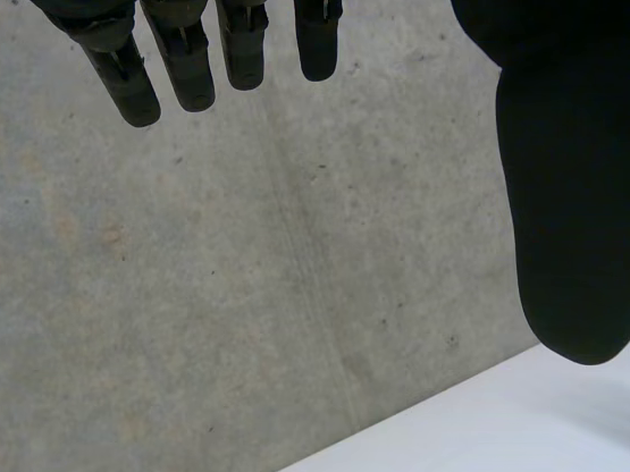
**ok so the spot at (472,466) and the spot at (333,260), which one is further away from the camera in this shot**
The spot at (333,260).

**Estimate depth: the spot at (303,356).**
69.3 centimeters.

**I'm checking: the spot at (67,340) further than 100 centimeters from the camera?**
Nope.

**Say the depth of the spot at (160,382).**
63.3 centimeters.

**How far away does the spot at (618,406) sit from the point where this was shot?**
55.7 centimeters.

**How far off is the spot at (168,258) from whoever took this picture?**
64.7 centimeters.

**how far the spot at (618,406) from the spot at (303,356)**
43.7 centimeters.

